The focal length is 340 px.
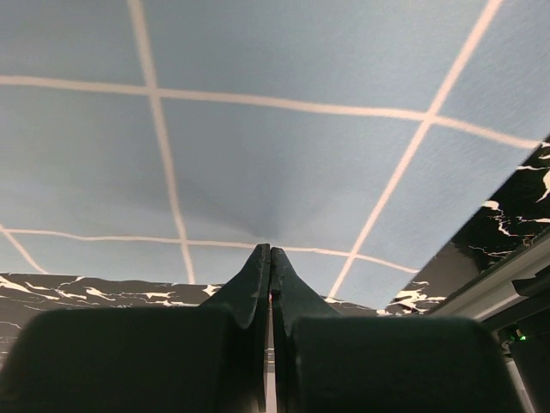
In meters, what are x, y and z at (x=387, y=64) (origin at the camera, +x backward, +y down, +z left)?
(-0.091, -0.040, -0.030)

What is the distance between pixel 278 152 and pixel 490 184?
0.084 m

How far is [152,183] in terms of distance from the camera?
13.0 centimetres

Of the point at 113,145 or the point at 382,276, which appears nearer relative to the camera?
the point at 113,145

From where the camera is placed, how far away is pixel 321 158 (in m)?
0.118

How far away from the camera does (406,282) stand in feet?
0.645

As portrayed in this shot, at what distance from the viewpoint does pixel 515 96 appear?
0.098m

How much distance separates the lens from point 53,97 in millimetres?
101

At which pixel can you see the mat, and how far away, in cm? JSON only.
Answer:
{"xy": [284, 146], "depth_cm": 11.4}

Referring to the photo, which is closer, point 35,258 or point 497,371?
point 497,371

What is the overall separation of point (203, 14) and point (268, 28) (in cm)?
1.7

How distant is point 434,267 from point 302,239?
0.082m

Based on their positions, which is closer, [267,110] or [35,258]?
[267,110]

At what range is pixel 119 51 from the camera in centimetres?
9.0

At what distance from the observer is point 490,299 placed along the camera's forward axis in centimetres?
23.7

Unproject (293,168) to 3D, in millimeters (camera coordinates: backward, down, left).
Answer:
(-122, -15, -6)

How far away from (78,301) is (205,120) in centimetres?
18.5

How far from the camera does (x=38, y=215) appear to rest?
146 millimetres
